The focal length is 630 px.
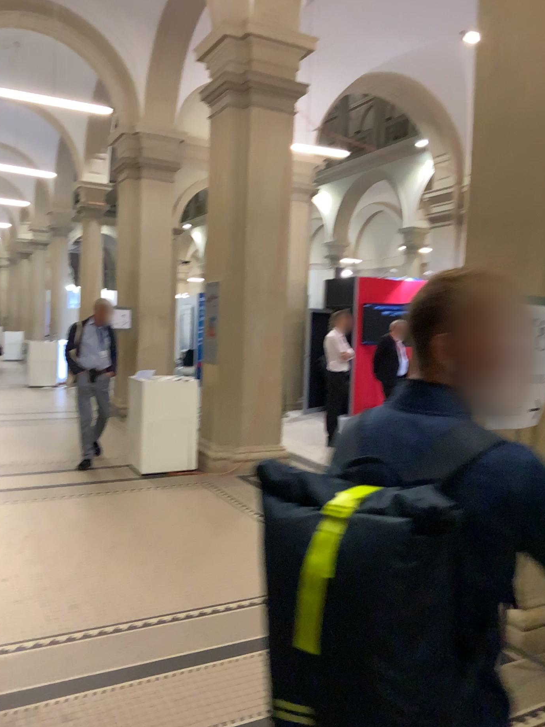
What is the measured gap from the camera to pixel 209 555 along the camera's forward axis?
437cm

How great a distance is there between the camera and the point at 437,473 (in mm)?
1086

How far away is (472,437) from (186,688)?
2286 mm

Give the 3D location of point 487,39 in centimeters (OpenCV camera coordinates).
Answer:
(118, -178, 342)

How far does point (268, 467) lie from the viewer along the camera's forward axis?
118 centimetres

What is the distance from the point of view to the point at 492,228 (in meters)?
3.47

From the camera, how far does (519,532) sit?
43.5 inches

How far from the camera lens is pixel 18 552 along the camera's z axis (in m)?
4.27

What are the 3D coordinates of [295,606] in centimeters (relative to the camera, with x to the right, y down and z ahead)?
(4, 39, 102)

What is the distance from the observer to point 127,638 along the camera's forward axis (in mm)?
3227

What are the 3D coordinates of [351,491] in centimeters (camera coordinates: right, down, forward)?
(13, 22, 107)

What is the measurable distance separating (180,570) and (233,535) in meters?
0.78

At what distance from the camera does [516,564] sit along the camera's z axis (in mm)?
1142

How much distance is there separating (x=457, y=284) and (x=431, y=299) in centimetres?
5

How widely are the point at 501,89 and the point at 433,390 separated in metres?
2.84

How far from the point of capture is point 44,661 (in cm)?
299

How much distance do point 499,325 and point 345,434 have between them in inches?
14.1

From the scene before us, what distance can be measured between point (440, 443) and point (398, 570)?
25 centimetres
